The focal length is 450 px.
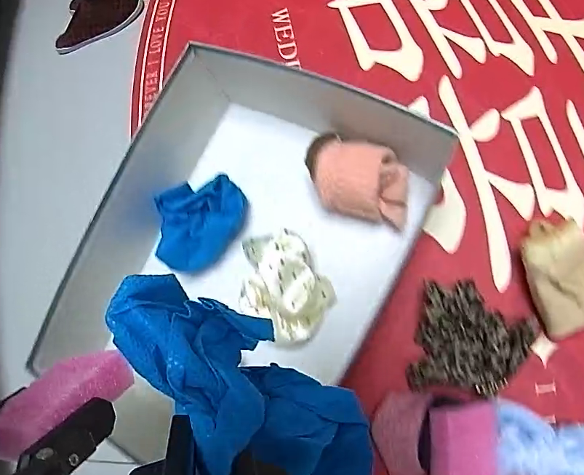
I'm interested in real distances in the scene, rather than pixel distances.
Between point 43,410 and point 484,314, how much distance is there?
0.285 metres

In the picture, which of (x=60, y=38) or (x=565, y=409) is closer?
(x=565, y=409)

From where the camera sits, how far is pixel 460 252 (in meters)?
0.342

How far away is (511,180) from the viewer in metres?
0.347

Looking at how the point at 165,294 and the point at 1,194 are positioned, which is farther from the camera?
the point at 1,194

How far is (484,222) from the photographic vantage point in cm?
34.4

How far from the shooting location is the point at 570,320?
0.280 metres

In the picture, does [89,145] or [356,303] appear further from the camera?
[89,145]

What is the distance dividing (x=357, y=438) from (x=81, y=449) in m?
0.109

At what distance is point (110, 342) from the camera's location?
379 millimetres

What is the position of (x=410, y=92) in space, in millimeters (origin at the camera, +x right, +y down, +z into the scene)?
(109, -131, 379)

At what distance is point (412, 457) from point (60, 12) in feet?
4.659

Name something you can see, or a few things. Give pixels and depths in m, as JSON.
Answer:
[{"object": "crumpled blue cloth", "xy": [217, 374], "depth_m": 0.103}]

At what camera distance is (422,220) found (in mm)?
348

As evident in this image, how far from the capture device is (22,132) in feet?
3.374

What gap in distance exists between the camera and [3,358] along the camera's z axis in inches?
35.14

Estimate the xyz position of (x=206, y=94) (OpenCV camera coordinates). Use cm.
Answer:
(-6.8, -12.3, 36.4)

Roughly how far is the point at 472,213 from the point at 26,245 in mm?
980
